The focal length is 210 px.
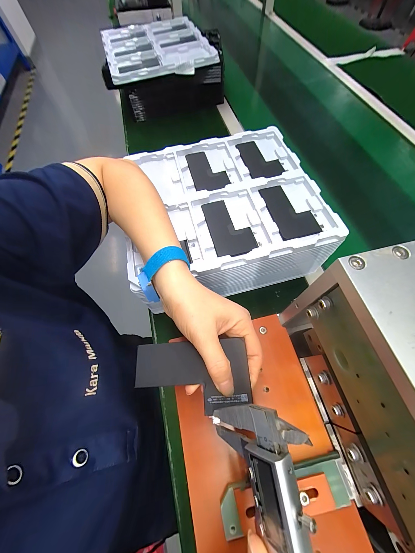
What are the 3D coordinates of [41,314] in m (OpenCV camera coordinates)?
(-0.156, 0.036, 0.194)

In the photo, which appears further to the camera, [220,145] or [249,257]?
[220,145]

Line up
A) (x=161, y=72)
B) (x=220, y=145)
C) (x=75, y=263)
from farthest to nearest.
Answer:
1. (x=161, y=72)
2. (x=220, y=145)
3. (x=75, y=263)

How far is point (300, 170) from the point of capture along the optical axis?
35.5cm

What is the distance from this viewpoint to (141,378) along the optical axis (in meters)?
0.194

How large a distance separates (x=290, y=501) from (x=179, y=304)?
14.4 centimetres

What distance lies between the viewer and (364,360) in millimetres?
134

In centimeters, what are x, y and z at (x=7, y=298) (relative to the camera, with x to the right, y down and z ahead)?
(-17.0, 1.8, 17.6)

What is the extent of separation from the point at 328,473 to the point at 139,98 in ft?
2.865

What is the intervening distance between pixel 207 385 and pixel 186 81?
28.80 inches

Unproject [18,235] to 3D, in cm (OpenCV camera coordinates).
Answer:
(-17.4, -3.8, 19.0)

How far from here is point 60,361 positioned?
0.185 metres

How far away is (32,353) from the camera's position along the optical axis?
0.173 meters

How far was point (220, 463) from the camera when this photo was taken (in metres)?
0.192

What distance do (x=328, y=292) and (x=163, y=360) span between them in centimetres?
15.6

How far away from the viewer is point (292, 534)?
0.111m

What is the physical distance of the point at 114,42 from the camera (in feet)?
1.845

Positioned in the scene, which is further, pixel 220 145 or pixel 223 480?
pixel 220 145

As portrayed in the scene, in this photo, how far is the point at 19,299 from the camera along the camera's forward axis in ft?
0.602

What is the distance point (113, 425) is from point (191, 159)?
0.427 metres

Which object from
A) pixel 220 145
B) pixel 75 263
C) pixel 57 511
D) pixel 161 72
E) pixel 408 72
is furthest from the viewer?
pixel 408 72

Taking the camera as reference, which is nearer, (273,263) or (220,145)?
(273,263)

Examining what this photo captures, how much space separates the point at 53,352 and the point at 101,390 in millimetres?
58
